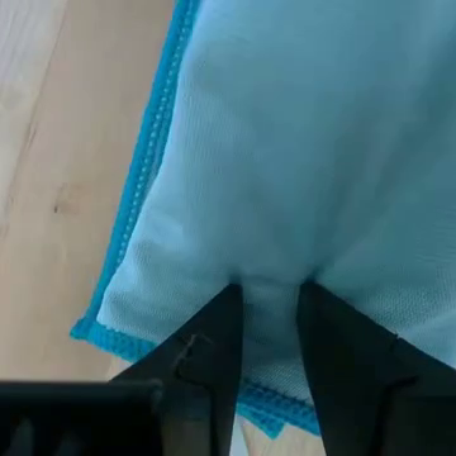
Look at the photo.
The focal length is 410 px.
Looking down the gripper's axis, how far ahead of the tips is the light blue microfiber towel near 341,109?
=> 0.8 centimeters
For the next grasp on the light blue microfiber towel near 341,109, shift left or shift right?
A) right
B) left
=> A
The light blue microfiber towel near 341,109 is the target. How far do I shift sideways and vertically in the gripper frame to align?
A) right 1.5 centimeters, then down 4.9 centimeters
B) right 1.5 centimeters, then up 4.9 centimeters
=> B
